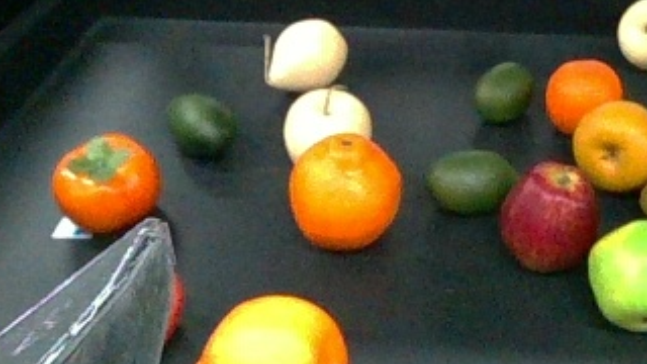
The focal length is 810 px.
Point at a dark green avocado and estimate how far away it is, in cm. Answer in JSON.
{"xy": [201, 124], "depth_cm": 78.0}
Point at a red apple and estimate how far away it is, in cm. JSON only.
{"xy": [550, 217], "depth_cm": 64.4}
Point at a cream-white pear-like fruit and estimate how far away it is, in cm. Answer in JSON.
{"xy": [310, 53], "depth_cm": 88.7}
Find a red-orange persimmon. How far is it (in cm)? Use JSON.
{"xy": [106, 178], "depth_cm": 68.2}
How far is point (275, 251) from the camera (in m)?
0.694
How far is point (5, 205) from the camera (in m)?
0.746
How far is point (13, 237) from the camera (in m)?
0.709
